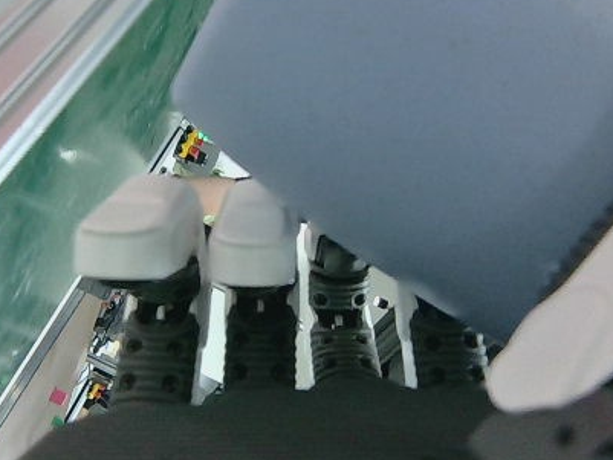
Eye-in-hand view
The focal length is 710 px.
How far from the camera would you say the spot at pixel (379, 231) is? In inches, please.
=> 4.6 inches
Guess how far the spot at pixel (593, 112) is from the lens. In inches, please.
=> 3.9 inches
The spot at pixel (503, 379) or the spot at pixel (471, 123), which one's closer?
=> The spot at pixel (503, 379)
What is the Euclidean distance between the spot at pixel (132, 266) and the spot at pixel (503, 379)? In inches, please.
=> 3.0 inches
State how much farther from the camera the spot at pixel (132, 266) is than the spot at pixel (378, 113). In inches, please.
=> 1.1 inches
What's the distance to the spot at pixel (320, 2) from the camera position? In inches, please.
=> 4.1 inches
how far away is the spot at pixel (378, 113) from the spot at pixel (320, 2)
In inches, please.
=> 0.7 inches
